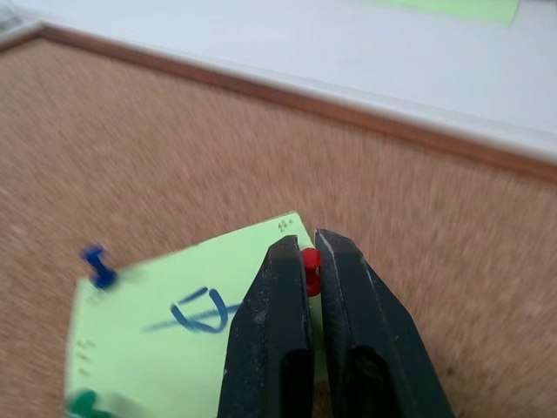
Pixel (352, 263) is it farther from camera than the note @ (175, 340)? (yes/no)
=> no
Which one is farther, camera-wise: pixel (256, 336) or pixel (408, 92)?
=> pixel (408, 92)
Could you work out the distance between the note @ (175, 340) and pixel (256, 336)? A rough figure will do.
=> 5 centimeters
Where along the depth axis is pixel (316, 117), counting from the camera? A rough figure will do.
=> 18 centimeters
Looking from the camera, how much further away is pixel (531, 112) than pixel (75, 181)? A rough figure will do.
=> 5 centimeters
